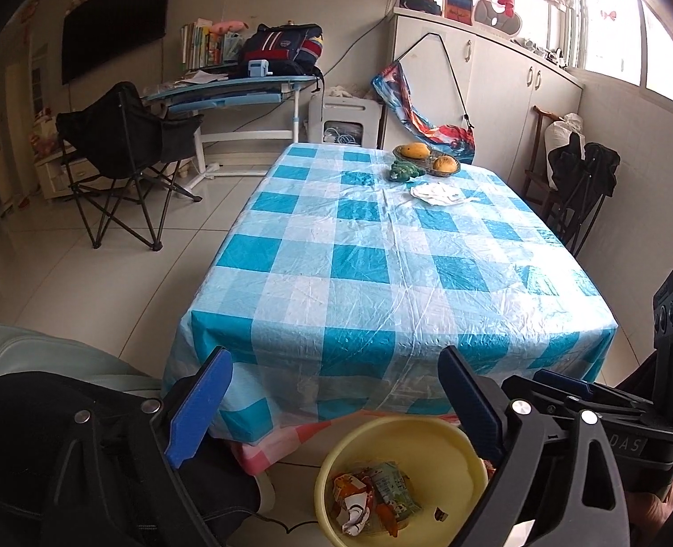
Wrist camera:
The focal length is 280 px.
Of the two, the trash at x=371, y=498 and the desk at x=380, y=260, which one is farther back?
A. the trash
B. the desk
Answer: A
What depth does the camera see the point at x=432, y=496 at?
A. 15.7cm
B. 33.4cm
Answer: B
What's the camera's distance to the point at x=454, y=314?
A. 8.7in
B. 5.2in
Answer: A
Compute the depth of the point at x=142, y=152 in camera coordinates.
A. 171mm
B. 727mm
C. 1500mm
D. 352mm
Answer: B
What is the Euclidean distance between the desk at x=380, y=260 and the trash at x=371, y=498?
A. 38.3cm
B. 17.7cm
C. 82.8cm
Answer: A
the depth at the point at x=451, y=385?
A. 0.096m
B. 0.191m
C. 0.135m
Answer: A
